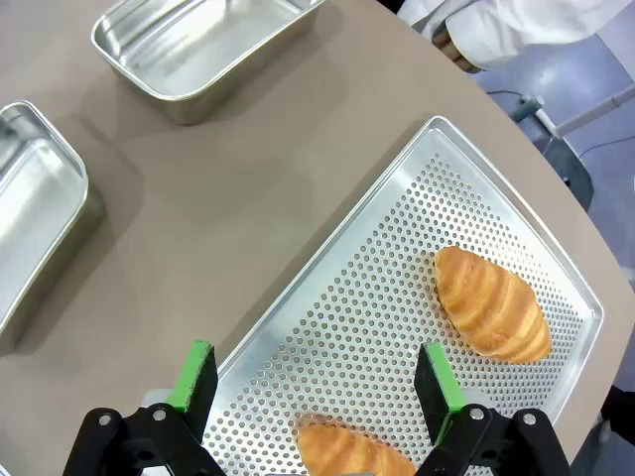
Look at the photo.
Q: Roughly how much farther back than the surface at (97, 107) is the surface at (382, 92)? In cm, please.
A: 6 cm
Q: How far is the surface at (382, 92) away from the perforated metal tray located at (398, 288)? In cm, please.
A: 17 cm
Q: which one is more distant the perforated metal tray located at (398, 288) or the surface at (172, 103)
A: the perforated metal tray located at (398, 288)
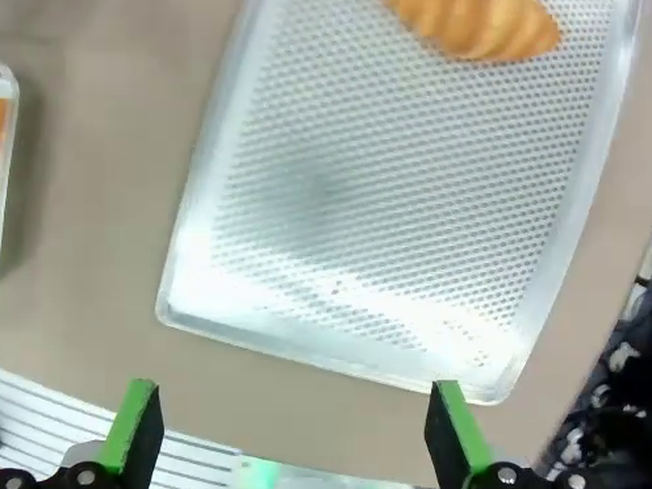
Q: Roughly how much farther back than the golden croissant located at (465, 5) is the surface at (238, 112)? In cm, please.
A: 5 cm
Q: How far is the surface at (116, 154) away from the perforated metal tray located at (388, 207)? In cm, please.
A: 21 cm
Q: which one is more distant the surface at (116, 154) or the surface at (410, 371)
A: the surface at (410, 371)
